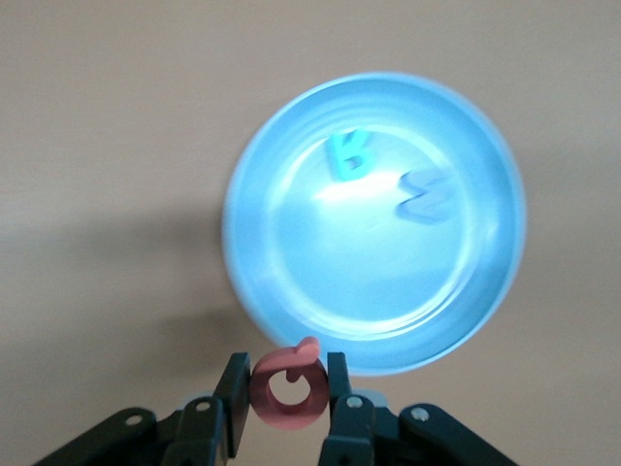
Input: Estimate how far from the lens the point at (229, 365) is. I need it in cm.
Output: The point at (229, 365) has a depth from the camera of 14.7 centimeters.
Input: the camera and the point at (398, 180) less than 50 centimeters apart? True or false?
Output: true
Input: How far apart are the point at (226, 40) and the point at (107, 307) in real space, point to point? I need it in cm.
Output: The straight-line distance between the point at (226, 40) and the point at (107, 307) is 19.7 centimeters.
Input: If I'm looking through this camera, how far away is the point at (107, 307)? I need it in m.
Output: The depth of the point at (107, 307) is 0.254 meters.
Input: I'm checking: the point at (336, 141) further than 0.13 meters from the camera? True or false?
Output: true
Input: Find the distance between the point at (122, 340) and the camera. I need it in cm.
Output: In camera coordinates, the point at (122, 340) has a depth of 25.7 centimeters.
